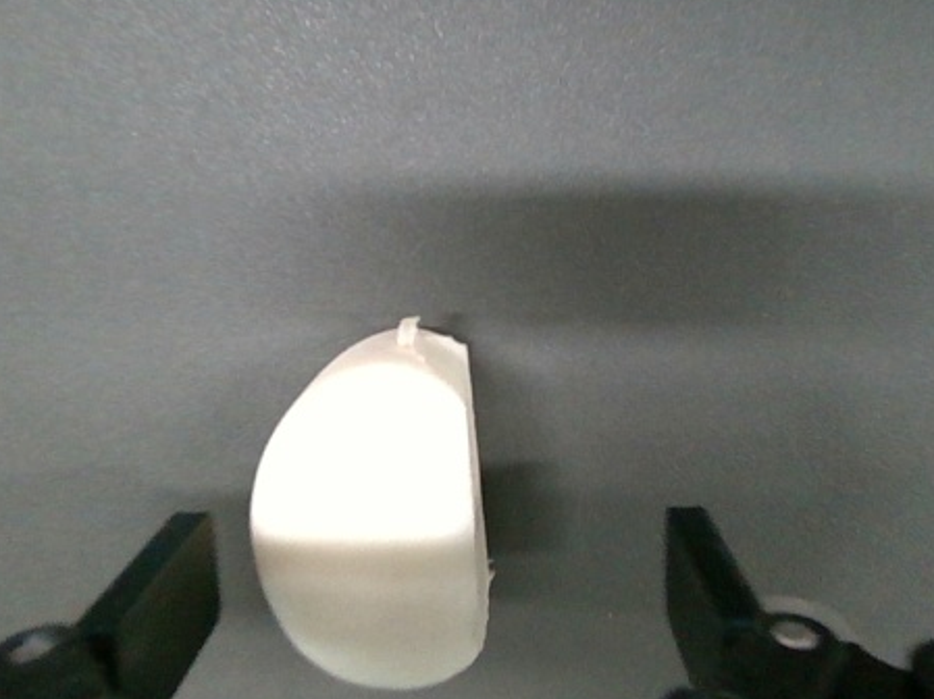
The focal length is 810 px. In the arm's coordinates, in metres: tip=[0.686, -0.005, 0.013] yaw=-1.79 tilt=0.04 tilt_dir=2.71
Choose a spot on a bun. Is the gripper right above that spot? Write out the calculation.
Bun: pixel (369, 533)
Where the gripper would land: (444, 565)
Error right in the image ≈ -0.010 m
Error up in the image ≈ 0.018 m
Image right, in the arm's axes = (cos(yaw), sin(yaw)) = (cos(-1.79), sin(-1.79)) = (-0.217, -0.976)
Image up, in the arm's axes = (-sin(yaw), cos(yaw)) = (0.976, -0.217)
Move = error right · image right + error up · image up = -0.010 · (-0.217, -0.976) + 0.018 · (0.976, -0.217) = (0.020, 0.006) m
New position = tip + move = (0.686, -0.005) + (0.020, 0.006) = (0.706, 0.001) m
Length of the move = √(0.020² + 0.006²) = 0.021 m
Lined up (within 0.02 m)? 0.021 ≥ 0.02, so no
